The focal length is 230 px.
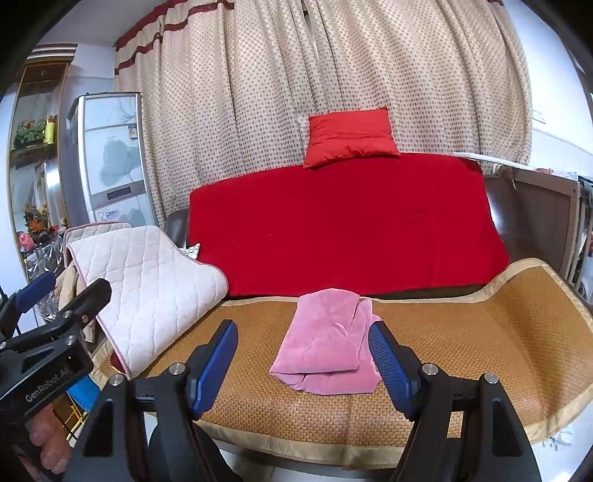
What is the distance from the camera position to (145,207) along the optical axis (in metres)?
1.218

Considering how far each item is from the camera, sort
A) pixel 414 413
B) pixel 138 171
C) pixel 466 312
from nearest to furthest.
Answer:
pixel 414 413, pixel 466 312, pixel 138 171

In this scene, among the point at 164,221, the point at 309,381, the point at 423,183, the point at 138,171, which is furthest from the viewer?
the point at 164,221

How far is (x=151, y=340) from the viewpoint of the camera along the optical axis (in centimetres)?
52.5

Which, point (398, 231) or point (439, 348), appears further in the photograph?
point (398, 231)

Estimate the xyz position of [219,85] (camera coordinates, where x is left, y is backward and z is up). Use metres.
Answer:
(0.443, -0.940, 0.969)

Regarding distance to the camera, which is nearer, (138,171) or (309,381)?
(309,381)

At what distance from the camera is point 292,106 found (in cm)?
95.7

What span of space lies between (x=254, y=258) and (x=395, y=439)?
0.766 meters

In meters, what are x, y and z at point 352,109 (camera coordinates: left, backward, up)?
(-0.267, -0.954, 0.763)

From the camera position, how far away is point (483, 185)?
0.682 m

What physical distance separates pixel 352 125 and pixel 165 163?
1.139 metres

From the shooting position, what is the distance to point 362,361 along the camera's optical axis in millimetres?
394

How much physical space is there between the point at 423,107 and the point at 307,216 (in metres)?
0.792

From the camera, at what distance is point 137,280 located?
28.75 inches

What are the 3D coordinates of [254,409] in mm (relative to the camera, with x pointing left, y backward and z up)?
(95, -405, -316)

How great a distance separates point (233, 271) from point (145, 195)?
92.8 centimetres

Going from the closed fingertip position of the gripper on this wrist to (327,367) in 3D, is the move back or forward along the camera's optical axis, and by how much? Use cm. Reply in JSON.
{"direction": "forward", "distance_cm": 25.6}

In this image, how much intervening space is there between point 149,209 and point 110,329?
3.373 feet

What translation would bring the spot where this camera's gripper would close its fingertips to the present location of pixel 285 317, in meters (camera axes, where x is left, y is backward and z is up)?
(0.044, -0.557, -0.138)

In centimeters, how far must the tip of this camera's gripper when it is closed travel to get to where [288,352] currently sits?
35.2

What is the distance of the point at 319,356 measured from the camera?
399mm

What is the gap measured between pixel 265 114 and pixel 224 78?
354 mm

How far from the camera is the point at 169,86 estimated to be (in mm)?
946

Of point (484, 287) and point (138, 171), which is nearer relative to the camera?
point (484, 287)

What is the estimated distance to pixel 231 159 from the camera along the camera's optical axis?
1.131 m

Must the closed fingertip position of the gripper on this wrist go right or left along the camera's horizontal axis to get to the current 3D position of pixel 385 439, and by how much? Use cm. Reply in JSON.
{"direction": "right", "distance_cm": 15.4}
